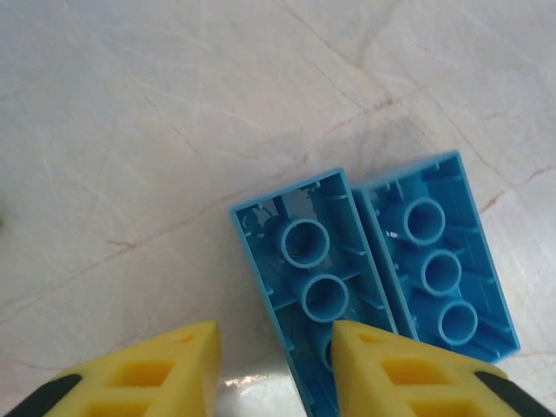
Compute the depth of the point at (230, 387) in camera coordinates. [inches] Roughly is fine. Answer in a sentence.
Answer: Seen from the camera, the point at (230, 387) lies at a depth of 4 inches.
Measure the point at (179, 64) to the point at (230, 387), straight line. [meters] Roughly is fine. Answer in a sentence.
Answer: The direct distance between the point at (179, 64) and the point at (230, 387) works out to 0.10 meters.
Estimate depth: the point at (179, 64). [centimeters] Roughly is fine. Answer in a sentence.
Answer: Measured from the camera, the point at (179, 64) is 10 centimeters away.
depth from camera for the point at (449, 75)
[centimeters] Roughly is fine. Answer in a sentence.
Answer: The distance from the camera to the point at (449, 75) is 12 centimeters.
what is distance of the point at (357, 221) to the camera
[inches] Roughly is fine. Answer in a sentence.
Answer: Looking through the camera, the point at (357, 221) is about 4 inches away.
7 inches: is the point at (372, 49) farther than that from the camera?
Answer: no
